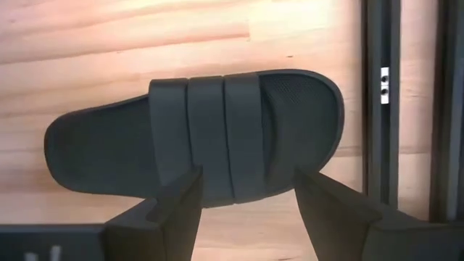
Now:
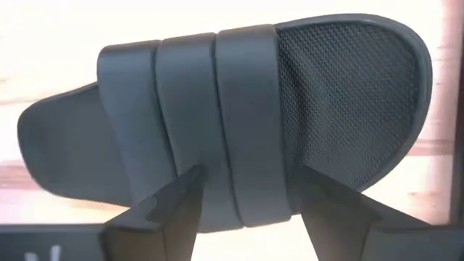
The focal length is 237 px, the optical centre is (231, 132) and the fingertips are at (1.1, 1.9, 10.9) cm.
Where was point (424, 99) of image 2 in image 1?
[340, 122]
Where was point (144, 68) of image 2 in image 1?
[180, 98]
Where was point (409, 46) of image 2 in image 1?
[331, 90]
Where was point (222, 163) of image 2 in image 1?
[224, 158]
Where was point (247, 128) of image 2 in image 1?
[242, 136]
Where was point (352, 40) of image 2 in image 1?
[302, 86]
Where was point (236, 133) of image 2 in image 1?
[235, 139]
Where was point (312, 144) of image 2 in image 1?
[280, 148]
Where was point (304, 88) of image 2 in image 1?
[275, 112]
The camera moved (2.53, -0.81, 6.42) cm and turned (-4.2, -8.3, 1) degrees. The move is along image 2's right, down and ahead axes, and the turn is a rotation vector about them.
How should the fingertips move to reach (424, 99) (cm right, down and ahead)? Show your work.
Same point in image 1: (340, 122)
Lens distortion: small
Corrected for the turn = (340, 122) rotated by (4.2, 8.3, -1) degrees = (385, 101)
Disparity in x = 385 − 424 = -39 px
Pixels from centre = 385 − 231 = 154 px
Depth = (focal length × move right − pixels from centre × move ahead) / disparity = (237 × 2.53 − 154 × 6.42) / (-39) = (599.61 − 988.68) / (-39) = -389.07 / (-39) = 10.0 cm
Right of the camera ≈ 8.3 cm
Down from the camera ≈ -1.4 cm
Offset = (right, down, depth) − fingertips = (8.3, -1.4, 10.0) − (1.1, 1.9, 10.9) = (7.2, -3.3, -0.9) cm
Between the fingers? no
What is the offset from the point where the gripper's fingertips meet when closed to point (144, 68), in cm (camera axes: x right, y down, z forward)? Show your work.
Same point in image 1: (180, 98)
Lens distortion: small
Corrected for the turn = (180, 98) rotated by (4.2, 8.3, -1) degrees = (214, 82)
Disparity in x = 214 − 144 = 70 px
Pixels from centre = 214 − 231 = -17 px
Depth = (focal length × move right − pixels from centre × move ahead) / disparity = (237 × 2.53 − (-17) × 6.42) / 70 = (599.61 − (-109.14)) / 70 = 708.75 / 70 = 10.1 cm
Right of the camera = (x − centre x) × depth / focal length = (144 − 231) × 10.1 / 237 = -3.7 cm
Down from the camera = (y − centre y) × depth / focal length = (68 − 132) × 10.1 / 237 = -2.7 cm
Offset = (right, down, depth) − fingertips = (-3.7, -2.7, 10.1) − (1.1, 1.9, 10.9) = (-4.8, -4.6, -0.8) cm
Between the fingers? no
